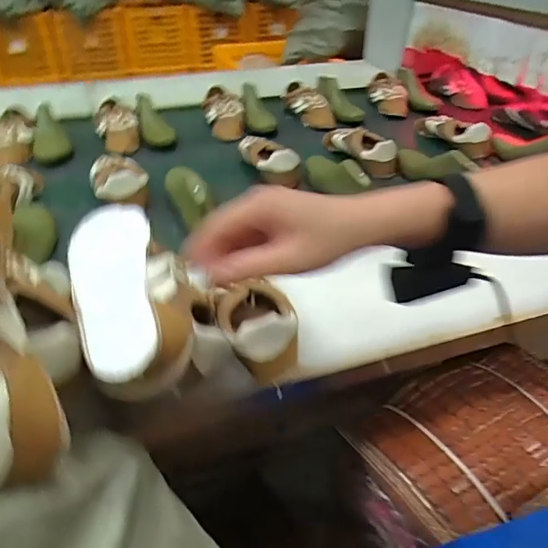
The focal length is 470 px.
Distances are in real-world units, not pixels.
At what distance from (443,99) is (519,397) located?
1.202 m

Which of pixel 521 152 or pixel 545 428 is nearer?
pixel 545 428

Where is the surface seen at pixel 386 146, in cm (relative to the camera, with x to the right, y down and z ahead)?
(24.1, -27.5, 101.8)

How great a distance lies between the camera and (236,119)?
1.256m

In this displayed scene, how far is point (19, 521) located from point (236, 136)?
1.142 meters

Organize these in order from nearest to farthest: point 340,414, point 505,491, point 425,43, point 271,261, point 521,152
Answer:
point 271,261 → point 505,491 → point 340,414 → point 521,152 → point 425,43

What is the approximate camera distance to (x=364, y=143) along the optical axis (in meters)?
1.106

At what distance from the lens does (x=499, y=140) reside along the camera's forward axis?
45.50 inches

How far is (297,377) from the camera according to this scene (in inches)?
20.87

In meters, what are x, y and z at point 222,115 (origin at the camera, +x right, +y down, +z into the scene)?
(-0.141, -0.438, 1.304)

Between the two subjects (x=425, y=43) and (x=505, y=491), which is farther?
(x=425, y=43)

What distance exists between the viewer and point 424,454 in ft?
1.985

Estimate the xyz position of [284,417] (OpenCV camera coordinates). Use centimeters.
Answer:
(2.3, 31.5, 104.2)

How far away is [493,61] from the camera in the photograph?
4.180 feet

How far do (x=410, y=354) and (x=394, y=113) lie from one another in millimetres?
1088

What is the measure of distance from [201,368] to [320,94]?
3.898 ft

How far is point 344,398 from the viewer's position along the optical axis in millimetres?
1020

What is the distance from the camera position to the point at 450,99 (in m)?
1.552

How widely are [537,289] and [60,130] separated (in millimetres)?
1110

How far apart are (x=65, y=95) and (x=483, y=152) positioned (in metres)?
1.186

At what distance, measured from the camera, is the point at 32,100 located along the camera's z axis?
4.471 ft

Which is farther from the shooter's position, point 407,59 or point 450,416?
point 407,59

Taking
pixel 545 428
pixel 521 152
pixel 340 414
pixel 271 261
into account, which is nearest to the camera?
pixel 271 261
